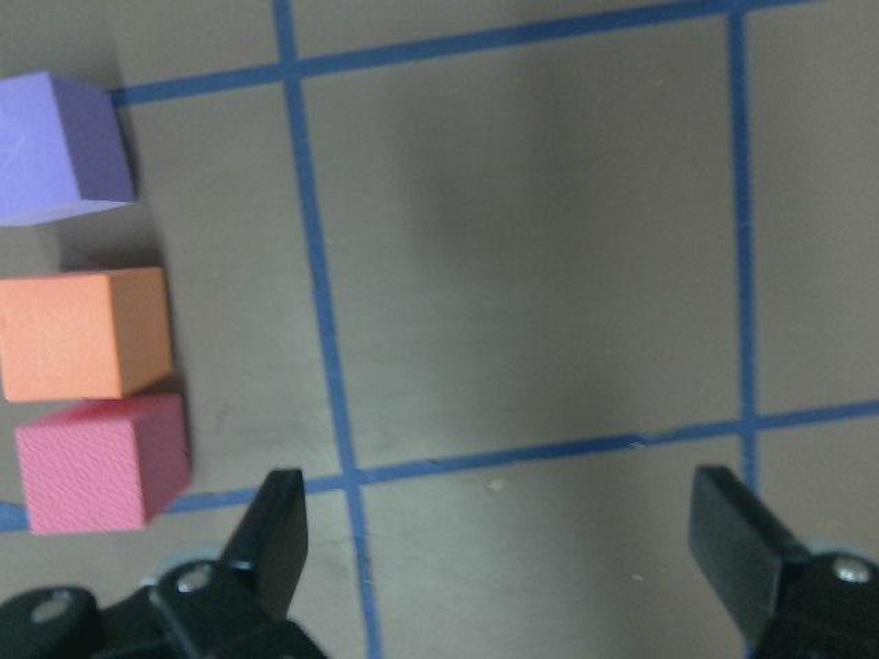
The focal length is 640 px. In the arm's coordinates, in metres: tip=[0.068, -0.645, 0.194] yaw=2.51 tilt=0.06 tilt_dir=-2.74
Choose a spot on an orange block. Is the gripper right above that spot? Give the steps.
Orange block: pixel (84, 335)
Where the gripper would land: (468, 344)
Offset right in the image ≈ -0.190 m
Offset up in the image ≈ 0.013 m
Image right, in the arm's axes = (cos(yaw), sin(yaw)) = (cos(2.51), sin(2.51)) = (-0.807, 0.590)
Image up, in the arm's axes = (-sin(yaw), cos(yaw)) = (-0.590, -0.807)
Move = offset right × image right + offset up × image up = -0.190 × (-0.807, 0.590) + 0.013 × (-0.590, -0.807) = (0.146, -0.123) m
New position = tip + move = (0.068, -0.645) + (0.146, -0.123) = (0.214, -0.768) m
Distance to move = √(0.146² + (-0.123)²) = 0.191 m
Lined up (within 0.02 m)? 0.191 ≥ 0.02, so no
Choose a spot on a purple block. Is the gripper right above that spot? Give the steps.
Purple block: pixel (62, 151)
Where the gripper would land: (468, 344)
Offset right in the image ≈ -0.184 m
Offset up in the image ≈ 0.099 m
Image right, in the arm's axes = (cos(yaw), sin(yaw)) = (cos(2.51), sin(2.51)) = (-0.807, 0.590)
Image up, in the arm's axes = (-sin(yaw), cos(yaw)) = (-0.590, -0.807)
Move = offset right × image right + offset up × image up = -0.184 × (-0.807, 0.590) + 0.099 × (-0.590, -0.807) = (0.090, -0.188) m
New position = tip + move = (0.068, -0.645) + (0.090, -0.188) = (0.158, -0.833) m
Distance to move = √(0.090² + (-0.188)²) = 0.208 m
Lined up (within 0.02 m)? 0.208 ≥ 0.02, so no
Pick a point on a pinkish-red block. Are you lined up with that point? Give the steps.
Pinkish-red block: pixel (105, 463)
Where the gripper would land: (468, 344)
Offset right in the image ≈ -0.178 m
Offset up in the image ≈ -0.047 m
Image right, in the arm's axes = (cos(yaw), sin(yaw)) = (cos(2.51), sin(2.51)) = (-0.807, 0.590)
Image up, in the arm's axes = (-sin(yaw), cos(yaw)) = (-0.590, -0.807)
Move = offset right × image right + offset up × image up = -0.178 × (-0.807, 0.590) + (-0.047) × (-0.590, -0.807) = (0.171, -0.067) m
New position = tip + move = (0.068, -0.645) + (0.171, -0.067) = (0.239, -0.712) m
Distance to move = √(0.171² + (-0.067)²) = 0.184 m
Lined up (within 0.02 m)? 0.184 ≥ 0.02, so no
